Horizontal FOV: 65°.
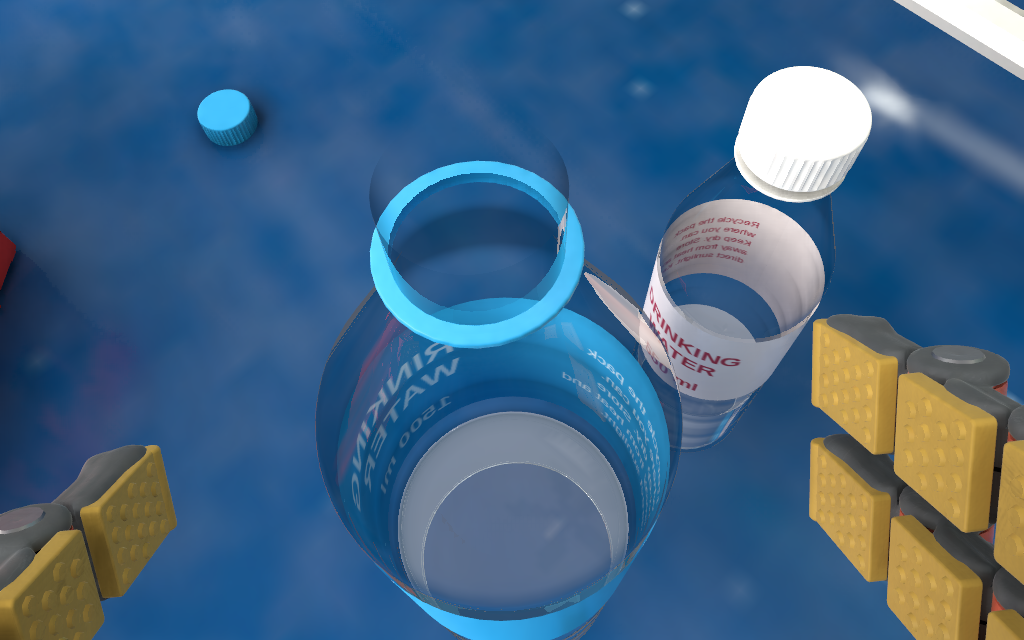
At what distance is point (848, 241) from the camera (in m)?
0.474

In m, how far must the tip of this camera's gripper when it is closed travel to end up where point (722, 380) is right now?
0.182

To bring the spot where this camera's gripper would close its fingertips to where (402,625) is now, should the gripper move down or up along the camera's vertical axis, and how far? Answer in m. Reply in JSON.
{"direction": "down", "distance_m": 0.120}

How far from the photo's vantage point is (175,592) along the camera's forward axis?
397mm

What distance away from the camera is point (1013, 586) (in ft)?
0.380

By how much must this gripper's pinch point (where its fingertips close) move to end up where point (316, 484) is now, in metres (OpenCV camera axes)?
(-0.098, 0.059, 0.252)

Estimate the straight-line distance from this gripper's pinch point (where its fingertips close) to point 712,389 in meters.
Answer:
0.190

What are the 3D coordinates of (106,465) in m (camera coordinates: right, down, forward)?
(-0.076, 0.027, 0.151)

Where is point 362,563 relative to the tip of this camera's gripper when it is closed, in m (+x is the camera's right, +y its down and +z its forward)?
(-0.070, 0.094, 0.234)

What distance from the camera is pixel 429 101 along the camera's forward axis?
1.739ft

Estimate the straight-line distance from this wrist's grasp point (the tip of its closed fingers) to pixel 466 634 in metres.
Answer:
0.119

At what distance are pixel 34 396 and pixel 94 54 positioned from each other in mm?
254

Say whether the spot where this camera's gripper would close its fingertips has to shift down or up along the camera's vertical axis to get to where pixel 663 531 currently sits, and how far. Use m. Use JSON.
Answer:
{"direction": "down", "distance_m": 0.079}

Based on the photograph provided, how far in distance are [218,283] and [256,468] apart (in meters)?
0.118

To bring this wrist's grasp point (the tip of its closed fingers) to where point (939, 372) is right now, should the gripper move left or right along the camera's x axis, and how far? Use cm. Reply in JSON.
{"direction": "right", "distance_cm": 7.2}

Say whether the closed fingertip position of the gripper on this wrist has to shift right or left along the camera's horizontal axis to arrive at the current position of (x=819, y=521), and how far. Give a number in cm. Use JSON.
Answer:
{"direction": "right", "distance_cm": 6.8}

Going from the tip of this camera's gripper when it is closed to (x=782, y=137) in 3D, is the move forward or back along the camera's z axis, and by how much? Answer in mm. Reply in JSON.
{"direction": "forward", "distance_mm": 55}

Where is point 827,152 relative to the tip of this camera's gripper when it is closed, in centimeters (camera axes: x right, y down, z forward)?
(9.0, -7.3, 5.3)

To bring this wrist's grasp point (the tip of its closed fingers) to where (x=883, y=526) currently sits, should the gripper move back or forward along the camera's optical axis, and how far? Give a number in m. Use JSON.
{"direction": "back", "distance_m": 0.021}

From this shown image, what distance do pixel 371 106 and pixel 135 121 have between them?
0.156 m
